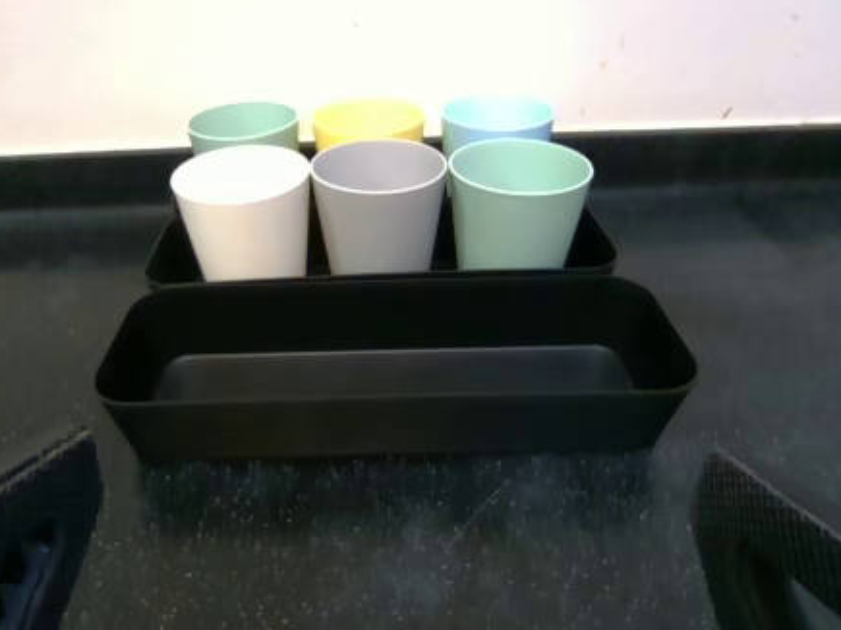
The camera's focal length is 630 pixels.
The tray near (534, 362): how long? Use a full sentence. At its longest, the tray near (534, 362) measures roughly 11 inches.
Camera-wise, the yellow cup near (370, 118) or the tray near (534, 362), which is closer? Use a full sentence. Measured from the camera, the closer of the yellow cup near (370, 118) and the tray near (534, 362) is the tray.
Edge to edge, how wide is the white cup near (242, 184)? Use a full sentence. The width across the white cup near (242, 184) works out to 3 inches.
